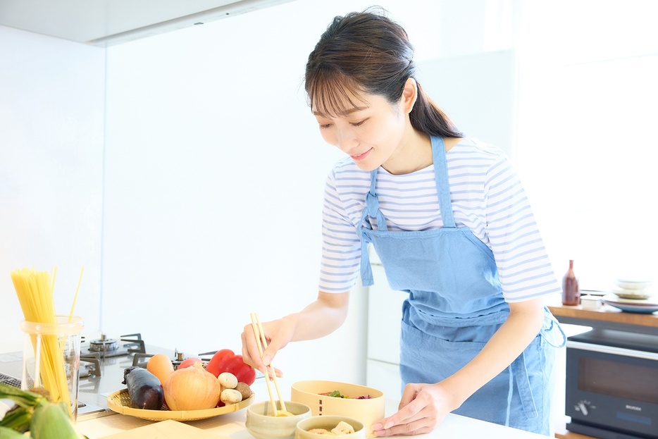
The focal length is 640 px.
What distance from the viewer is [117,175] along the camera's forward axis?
2.01m

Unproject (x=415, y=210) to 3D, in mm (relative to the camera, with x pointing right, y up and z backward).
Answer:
(170, 18, -1254)

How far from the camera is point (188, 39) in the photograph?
2150 millimetres

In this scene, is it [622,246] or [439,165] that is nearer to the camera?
[439,165]

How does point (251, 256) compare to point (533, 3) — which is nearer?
point (251, 256)

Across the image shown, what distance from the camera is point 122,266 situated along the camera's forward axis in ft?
6.68

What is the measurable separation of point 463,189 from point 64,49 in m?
1.30

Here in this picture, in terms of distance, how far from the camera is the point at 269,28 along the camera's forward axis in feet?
8.46

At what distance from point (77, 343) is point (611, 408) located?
86.2 inches

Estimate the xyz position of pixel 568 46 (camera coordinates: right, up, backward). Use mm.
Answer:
(1163, 840, -3082)

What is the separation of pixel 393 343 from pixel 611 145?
1392 mm

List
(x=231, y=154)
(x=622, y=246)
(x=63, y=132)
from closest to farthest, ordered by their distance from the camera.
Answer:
(x=63, y=132), (x=231, y=154), (x=622, y=246)

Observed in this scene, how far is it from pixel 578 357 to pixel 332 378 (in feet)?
3.68

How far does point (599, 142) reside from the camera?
9.89 ft

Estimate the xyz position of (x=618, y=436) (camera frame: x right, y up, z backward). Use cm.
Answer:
(110, -83, -242)

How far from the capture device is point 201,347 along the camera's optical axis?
2244 millimetres

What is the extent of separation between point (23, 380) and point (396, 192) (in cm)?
73

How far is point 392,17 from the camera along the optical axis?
3080 millimetres

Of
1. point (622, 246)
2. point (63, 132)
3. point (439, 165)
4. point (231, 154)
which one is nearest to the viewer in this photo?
point (439, 165)

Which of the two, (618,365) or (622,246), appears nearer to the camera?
(618,365)

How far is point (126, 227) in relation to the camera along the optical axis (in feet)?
6.68

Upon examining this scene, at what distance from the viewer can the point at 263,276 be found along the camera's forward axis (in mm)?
2562

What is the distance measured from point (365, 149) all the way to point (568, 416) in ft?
6.39
